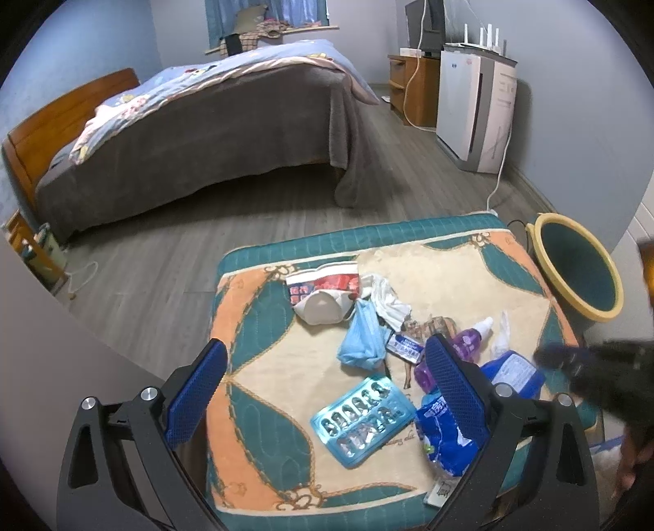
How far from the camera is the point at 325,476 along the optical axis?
0.19 meters

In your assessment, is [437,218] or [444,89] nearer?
[437,218]

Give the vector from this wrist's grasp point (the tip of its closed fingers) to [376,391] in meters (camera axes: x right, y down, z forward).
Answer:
(0.051, 0.094, 0.111)

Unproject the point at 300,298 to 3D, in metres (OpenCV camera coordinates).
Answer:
(-0.034, 0.036, 0.313)

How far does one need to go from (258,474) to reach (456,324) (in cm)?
29.3

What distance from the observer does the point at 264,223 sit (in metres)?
0.82

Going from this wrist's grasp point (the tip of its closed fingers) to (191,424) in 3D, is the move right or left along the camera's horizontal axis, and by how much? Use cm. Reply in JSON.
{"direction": "left", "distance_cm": 4.9}

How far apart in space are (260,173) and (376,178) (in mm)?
455

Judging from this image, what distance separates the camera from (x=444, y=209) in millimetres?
801

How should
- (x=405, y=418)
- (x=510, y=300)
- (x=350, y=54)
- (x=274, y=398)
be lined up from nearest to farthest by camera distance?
(x=405, y=418)
(x=274, y=398)
(x=510, y=300)
(x=350, y=54)

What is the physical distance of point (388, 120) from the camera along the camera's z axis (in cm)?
149.4

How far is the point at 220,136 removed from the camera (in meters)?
0.69

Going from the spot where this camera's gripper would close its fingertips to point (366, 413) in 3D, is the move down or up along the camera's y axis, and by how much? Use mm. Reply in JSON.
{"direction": "down", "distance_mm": 112}

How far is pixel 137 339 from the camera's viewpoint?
55.7 centimetres

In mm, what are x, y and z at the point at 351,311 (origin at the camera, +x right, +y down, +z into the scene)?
(29, 51, 305)

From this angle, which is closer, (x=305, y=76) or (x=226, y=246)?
(x=305, y=76)

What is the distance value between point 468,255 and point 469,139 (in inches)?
33.65

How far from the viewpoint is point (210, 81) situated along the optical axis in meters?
0.57

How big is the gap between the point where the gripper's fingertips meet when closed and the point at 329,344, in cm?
16.9

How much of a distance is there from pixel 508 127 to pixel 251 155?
1.09 metres

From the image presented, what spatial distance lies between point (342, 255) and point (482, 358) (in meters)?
0.24

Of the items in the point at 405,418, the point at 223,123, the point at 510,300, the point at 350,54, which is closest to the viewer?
the point at 405,418

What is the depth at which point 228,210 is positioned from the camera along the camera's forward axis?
0.89 m

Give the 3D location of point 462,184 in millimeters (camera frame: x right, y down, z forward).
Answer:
(566, -360, 908)

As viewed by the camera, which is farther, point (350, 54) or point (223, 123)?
point (350, 54)

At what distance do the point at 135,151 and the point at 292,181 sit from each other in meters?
0.68

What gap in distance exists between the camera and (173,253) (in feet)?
2.53
